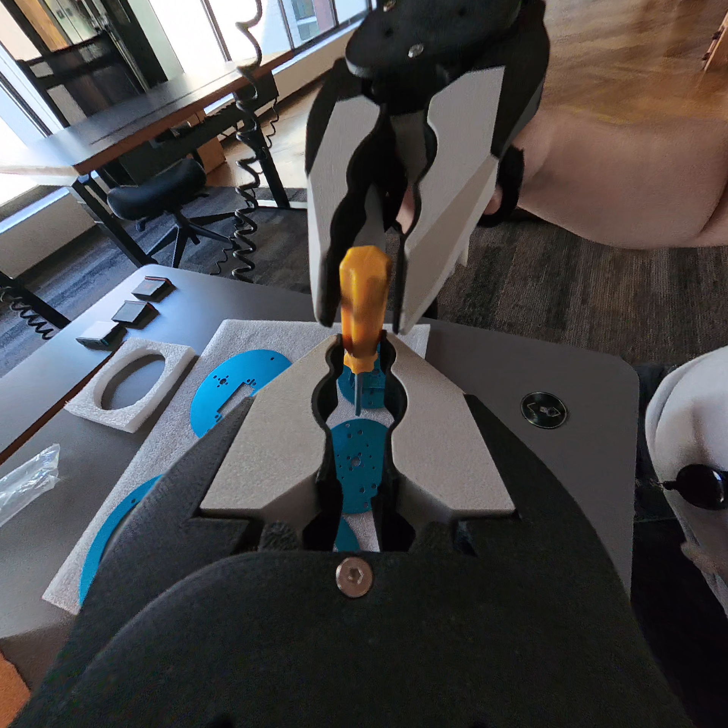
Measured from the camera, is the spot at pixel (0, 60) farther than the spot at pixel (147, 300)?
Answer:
yes
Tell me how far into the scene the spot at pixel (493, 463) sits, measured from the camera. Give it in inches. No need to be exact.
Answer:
Its depth is about 3 inches.
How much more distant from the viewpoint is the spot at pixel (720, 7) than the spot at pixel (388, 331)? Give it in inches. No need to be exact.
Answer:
Just about 100 inches.
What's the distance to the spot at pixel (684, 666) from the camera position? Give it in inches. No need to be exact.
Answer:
About 10 inches from the camera.
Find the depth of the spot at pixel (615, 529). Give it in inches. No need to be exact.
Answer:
Approximately 8 inches.
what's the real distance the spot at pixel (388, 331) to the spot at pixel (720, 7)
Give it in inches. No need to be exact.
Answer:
210 inches or so.
